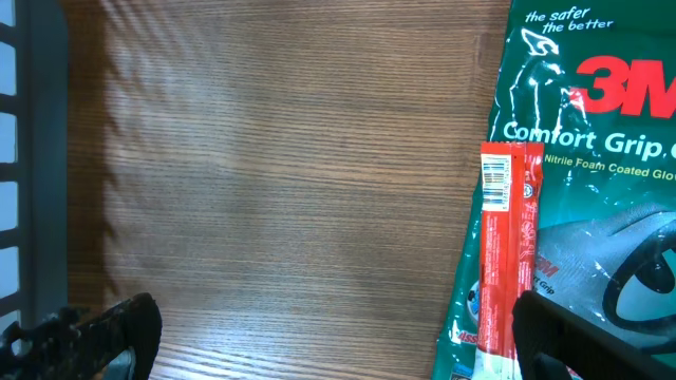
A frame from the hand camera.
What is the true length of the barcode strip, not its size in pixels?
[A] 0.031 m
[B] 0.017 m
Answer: A
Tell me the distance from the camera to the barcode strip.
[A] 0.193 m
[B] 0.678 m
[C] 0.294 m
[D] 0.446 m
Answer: A
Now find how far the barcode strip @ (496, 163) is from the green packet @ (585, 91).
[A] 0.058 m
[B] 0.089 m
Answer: A
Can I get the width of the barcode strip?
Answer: 0.014 m
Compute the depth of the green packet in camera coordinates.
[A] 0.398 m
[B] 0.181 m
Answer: B
